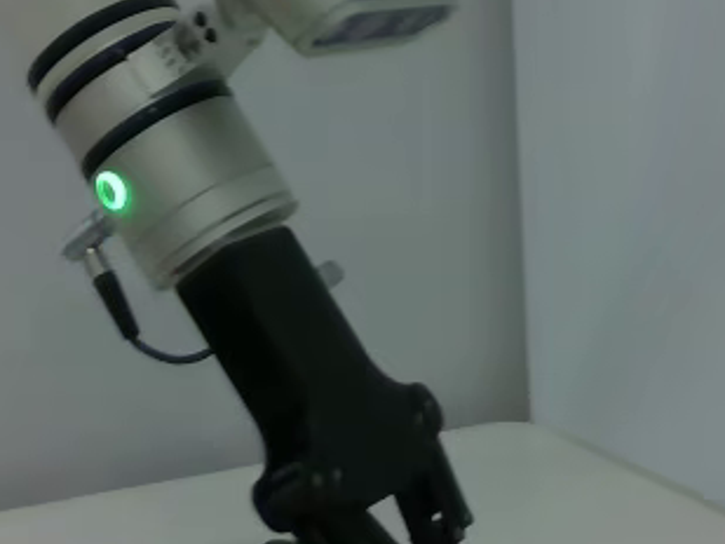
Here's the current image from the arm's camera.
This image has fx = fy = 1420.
Which sits closer to the camera, the spot at (315, 381) or the spot at (334, 177), in this frame?
=> spot at (315, 381)
Camera-to-spot at (139, 282) range, in cm? Leave out the unit.
=> 83
What's nearer the camera in this picture, the spot at (186, 151) or the spot at (564, 146)?
=> spot at (186, 151)
From the camera, how far is the spot at (512, 268), in cm? Leave out the unit.
=> 93
